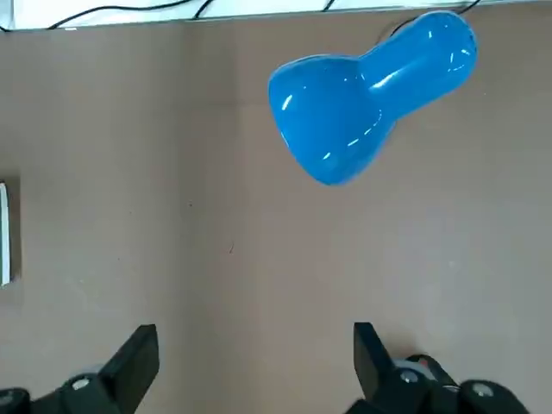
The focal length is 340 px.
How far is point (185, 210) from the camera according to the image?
21.77 inches

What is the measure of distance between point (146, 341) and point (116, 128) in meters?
0.509

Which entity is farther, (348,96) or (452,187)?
(452,187)

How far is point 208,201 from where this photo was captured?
1.811 feet

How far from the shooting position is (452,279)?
0.550 m

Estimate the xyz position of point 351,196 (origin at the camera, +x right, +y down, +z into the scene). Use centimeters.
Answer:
(12.2, -2.0, 54.8)

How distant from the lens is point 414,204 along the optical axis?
1.794ft

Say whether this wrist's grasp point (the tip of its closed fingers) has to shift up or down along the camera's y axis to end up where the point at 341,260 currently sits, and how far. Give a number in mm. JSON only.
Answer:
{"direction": "down", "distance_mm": 31}

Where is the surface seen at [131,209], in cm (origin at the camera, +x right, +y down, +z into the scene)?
(-24.3, 0.1, 55.5)

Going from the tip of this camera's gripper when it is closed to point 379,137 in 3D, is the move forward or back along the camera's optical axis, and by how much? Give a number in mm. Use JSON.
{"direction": "forward", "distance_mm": 93}

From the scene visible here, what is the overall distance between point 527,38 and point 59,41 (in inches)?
29.92

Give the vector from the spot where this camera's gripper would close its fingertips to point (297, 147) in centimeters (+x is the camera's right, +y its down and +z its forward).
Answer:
(2.3, -9.8, 8.0)

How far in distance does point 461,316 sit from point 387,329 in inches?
4.88

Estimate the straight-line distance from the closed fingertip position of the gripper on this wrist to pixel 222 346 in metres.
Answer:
0.451

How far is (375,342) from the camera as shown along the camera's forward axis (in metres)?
0.118

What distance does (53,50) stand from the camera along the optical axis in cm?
54.6

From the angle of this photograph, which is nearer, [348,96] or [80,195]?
[348,96]

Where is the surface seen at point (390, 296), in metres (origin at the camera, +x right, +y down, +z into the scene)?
(0.188, 0.146, 0.554)

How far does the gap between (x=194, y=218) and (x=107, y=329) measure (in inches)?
9.58

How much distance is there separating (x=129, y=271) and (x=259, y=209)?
242 mm

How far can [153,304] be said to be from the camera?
0.561 meters

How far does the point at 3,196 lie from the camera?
550mm

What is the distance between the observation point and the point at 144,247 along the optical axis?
0.557 metres

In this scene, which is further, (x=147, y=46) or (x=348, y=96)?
(x=147, y=46)

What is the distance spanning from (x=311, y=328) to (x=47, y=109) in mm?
572
